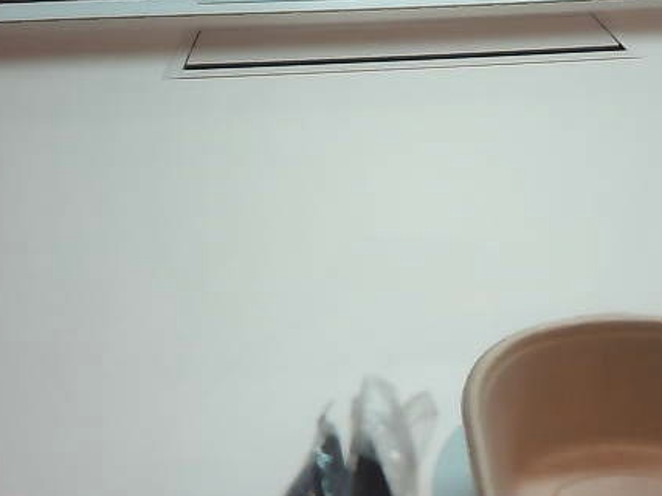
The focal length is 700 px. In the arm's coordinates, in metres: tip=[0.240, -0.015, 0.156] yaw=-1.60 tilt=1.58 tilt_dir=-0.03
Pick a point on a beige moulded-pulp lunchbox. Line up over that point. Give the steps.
Beige moulded-pulp lunchbox: at (622, 434)
Going straight down, the gripper lands: below the image
Gap right in the image ≈ 0.082 m
Gap up in the image ≈ 0.121 m
Image right, in the arm's axes = (cos(yaw), sin(yaw)) = (cos(-1.60), sin(-1.60)) = (-0.029, -1.000)
Image up, in the arm's axes = (-sin(yaw), cos(yaw)) = (1.000, -0.029)
Move = gap right × image right + gap up × image up = 0.082 × (-0.029, -1.000) + 0.121 × (1.000, -0.029) = (0.119, -0.086) m
New position = tip + move = (0.240, -0.015) + (0.119, -0.086) = (0.359, -0.101) m
Distance to move = √(0.119² + (-0.086)²) = 0.147 m
Lined up before the move (within 0.02 m)? 0.147 ≥ 0.02, so no
